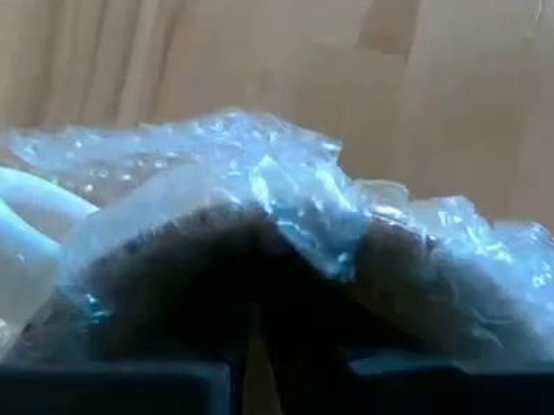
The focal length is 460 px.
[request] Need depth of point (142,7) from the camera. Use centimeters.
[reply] 11.5
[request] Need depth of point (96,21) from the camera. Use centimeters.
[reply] 11.4
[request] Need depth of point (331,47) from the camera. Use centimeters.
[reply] 12.4
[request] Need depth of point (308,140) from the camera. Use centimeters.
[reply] 12.6
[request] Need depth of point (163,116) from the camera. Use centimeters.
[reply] 12.0
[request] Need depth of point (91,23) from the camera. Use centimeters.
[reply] 11.3
